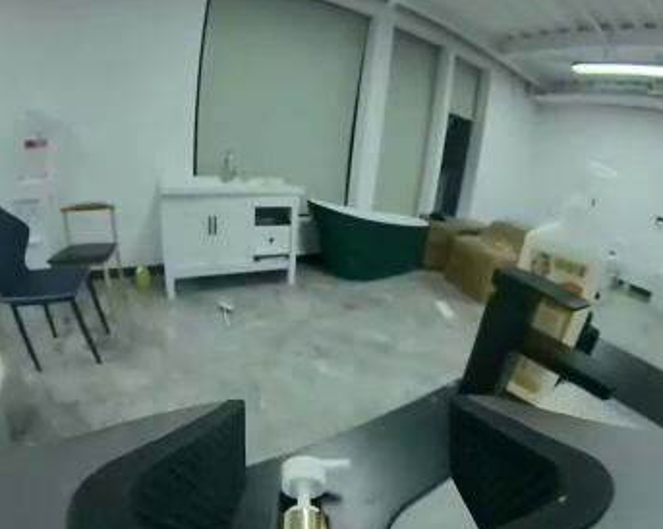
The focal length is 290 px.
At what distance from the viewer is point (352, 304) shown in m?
2.223

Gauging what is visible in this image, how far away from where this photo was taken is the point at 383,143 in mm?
3077

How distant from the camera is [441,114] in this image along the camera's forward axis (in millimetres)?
3159

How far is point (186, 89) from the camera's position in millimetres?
2019

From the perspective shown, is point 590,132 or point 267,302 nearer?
point 267,302

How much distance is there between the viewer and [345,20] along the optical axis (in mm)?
2423

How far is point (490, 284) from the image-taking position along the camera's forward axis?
7.636ft

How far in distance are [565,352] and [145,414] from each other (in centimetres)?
143.9

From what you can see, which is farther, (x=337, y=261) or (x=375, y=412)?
(x=337, y=261)

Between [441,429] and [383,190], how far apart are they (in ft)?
10.492

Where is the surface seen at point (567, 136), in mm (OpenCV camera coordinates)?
(3793, -2097, 3693)

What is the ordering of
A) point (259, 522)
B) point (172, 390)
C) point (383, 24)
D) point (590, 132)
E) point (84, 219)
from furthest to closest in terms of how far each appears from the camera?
point (590, 132)
point (383, 24)
point (84, 219)
point (172, 390)
point (259, 522)

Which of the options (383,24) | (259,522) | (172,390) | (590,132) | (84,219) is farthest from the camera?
(590,132)

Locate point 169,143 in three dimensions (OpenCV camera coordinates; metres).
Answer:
(-1.301, -0.954, 2.096)

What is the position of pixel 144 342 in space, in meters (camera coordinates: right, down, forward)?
(-1.073, 0.447, 1.512)

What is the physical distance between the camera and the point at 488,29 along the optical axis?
272.1 centimetres

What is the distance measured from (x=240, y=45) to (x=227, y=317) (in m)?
2.238

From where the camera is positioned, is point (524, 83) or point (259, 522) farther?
point (524, 83)

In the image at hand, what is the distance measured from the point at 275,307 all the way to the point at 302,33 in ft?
8.110

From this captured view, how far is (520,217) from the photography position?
456.8 centimetres

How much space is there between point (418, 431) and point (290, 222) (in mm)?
2086

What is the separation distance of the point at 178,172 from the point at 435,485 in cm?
257.9

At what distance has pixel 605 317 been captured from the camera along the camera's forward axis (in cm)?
224.6
